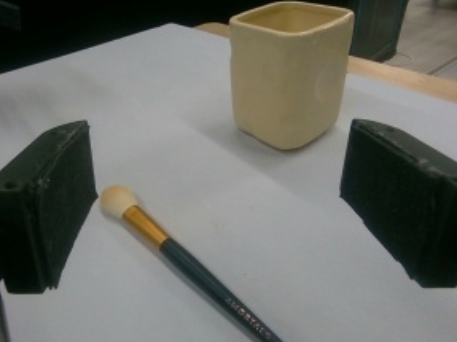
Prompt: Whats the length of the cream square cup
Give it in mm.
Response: about 140 mm

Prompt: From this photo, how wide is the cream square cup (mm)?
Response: about 97 mm

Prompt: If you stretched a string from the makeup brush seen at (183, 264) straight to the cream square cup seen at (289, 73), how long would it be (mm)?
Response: about 162 mm

